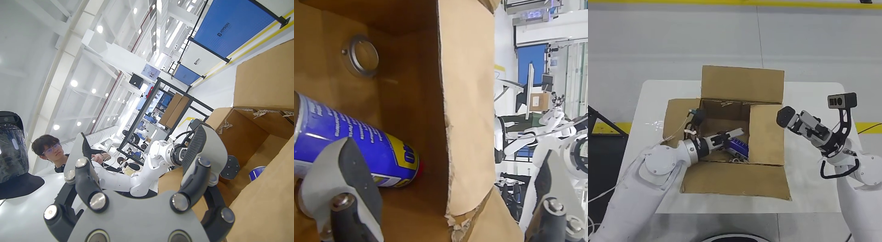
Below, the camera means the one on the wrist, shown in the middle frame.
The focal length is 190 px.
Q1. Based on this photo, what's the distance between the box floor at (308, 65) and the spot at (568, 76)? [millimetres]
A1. Approx. 8380mm.

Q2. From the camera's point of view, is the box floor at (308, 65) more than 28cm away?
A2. Nope.

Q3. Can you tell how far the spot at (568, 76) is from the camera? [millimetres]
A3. Approx. 6897mm.

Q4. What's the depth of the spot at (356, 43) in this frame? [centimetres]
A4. Approx. 26.3cm.

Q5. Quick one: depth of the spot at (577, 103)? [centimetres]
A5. Approx. 681.1cm.

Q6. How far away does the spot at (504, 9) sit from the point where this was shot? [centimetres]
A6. Approx. 503.0cm.

